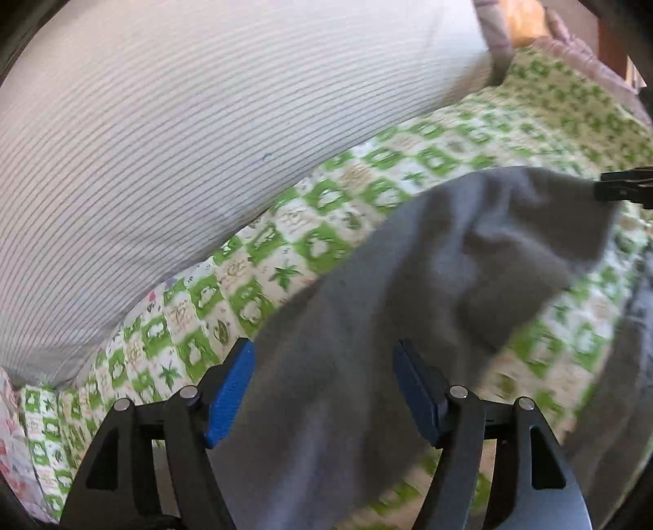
(1) How far off is the striped pillow located at x=204, y=122 from whoever took this picture (centimetres)? Answer in JSON.
Solution: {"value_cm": 16.1}
(2) Of the surface at x=229, y=219 and the surface at x=243, y=431, which has the smaller depth? Answer in JSON.
Solution: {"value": "surface at x=243, y=431"}
(3) distance from camera to the pants located at x=408, y=285 (centimetres)? Answer in JSON.
Solution: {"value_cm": 14.4}
(4) From where the camera sits, does the surface at x=507, y=133 lie nearer than the surface at x=377, y=426? Answer in JSON.
Solution: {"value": false}
